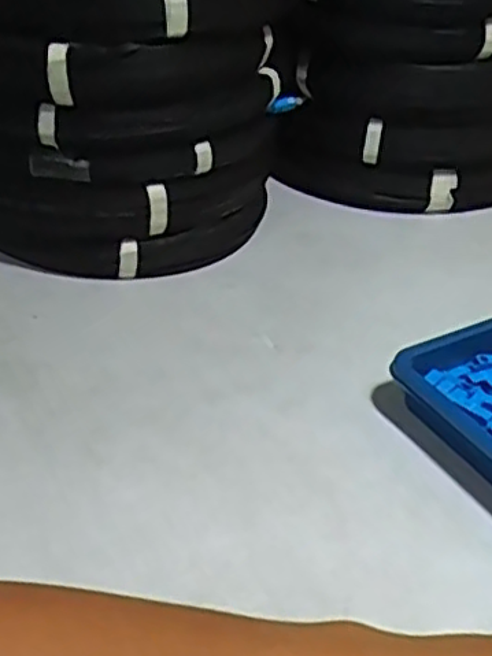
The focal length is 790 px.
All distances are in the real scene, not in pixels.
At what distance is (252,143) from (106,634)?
0.421m

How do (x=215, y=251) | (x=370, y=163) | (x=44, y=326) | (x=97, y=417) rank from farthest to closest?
(x=370, y=163) → (x=215, y=251) → (x=44, y=326) → (x=97, y=417)

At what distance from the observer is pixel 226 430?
506 mm

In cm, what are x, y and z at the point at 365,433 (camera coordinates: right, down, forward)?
(7.8, 6.9, 52.7)

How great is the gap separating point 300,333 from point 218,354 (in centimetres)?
7.4

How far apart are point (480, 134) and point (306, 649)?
0.560 meters

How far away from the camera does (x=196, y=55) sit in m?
0.549

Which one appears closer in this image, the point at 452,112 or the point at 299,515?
the point at 299,515

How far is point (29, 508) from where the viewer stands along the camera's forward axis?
0.447 metres

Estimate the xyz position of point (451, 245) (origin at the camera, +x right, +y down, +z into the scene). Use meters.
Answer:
(0.193, -0.077, 0.750)

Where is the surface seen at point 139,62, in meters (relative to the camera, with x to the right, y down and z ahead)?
(-0.072, -0.179, 0.525)

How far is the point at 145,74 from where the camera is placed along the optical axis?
53.2cm

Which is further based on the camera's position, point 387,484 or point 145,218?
point 145,218

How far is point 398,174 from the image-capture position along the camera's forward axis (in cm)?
75.1

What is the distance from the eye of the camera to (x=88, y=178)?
1.887ft

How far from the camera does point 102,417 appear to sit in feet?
1.684

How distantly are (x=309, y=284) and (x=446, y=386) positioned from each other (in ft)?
0.550

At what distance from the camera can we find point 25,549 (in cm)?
42.6

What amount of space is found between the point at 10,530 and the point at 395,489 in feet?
0.754

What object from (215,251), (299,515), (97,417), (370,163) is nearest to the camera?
(299,515)

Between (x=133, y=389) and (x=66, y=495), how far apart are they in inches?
3.85

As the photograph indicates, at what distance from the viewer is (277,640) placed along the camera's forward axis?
0.311 meters

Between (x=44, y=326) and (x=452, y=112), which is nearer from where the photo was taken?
(x=44, y=326)
